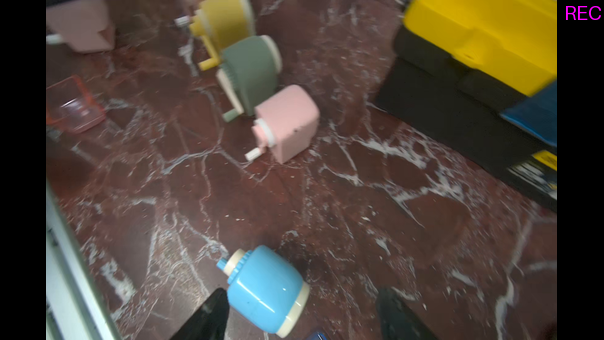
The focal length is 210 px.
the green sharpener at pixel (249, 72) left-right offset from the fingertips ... left 2.7 inches
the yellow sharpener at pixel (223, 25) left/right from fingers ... left 4.4 inches
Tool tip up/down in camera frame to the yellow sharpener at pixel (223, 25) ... up
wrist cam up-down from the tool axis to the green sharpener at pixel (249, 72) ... up 3.4 inches
